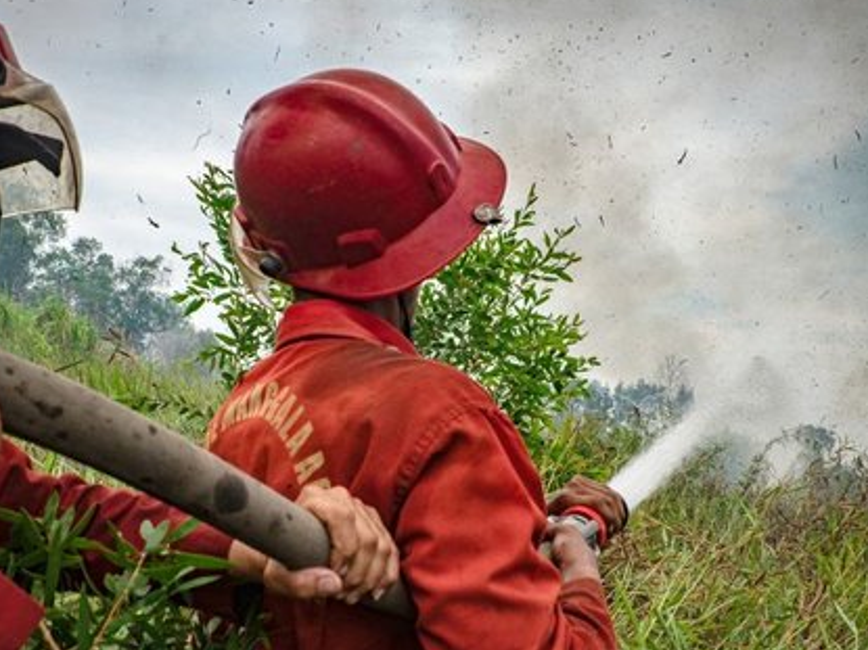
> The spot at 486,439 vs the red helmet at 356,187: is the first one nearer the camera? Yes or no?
yes
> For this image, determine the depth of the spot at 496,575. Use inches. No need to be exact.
46in
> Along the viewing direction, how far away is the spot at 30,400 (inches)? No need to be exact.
36in
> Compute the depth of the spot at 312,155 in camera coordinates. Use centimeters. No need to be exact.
142cm
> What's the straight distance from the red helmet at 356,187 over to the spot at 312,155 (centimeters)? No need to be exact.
6cm
